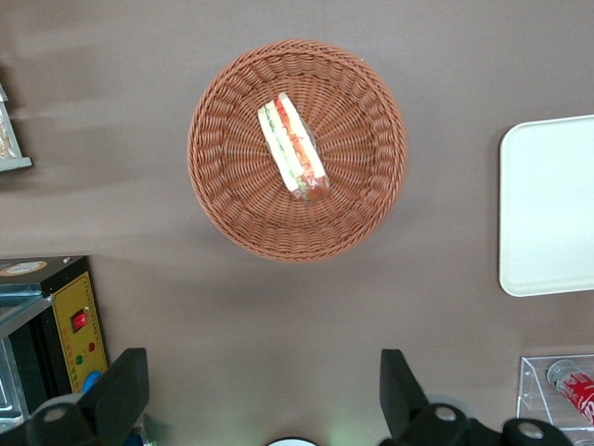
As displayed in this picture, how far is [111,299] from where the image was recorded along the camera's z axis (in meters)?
0.647

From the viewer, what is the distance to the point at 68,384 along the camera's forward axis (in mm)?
559

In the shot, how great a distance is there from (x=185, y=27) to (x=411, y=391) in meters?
0.570

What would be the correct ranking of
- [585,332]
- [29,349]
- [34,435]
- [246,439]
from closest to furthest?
[34,435]
[29,349]
[585,332]
[246,439]

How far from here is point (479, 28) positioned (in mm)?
536

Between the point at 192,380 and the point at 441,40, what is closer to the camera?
the point at 441,40

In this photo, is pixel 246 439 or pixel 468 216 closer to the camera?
pixel 468 216

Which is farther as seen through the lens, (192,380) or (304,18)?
(192,380)

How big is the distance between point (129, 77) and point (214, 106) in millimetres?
145

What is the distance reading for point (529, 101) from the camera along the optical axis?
0.556m

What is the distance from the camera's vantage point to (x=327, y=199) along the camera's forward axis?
1.923 feet

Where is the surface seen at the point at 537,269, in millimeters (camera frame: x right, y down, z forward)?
(374, 73, 612)

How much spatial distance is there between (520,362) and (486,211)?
27.0 centimetres

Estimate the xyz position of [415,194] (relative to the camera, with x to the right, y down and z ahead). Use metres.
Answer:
(0.178, -0.043, 0.592)

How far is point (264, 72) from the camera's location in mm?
530

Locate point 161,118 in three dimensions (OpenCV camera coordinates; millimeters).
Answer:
(-197, -152, 578)

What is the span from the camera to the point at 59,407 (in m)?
0.107

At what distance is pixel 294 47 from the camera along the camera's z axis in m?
0.496

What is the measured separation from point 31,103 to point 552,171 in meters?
0.769

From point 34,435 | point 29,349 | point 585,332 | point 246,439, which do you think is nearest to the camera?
point 34,435

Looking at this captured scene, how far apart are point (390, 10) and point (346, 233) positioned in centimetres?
30.8

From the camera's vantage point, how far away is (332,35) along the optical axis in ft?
1.788

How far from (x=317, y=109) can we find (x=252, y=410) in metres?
0.518
